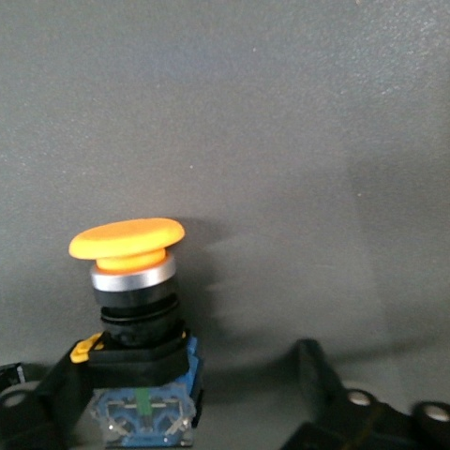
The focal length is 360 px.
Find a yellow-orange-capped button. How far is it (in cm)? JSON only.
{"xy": [129, 246], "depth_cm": 12.1}
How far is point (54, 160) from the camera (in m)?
0.14
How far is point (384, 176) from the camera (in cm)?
13.3
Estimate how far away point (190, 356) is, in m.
0.13
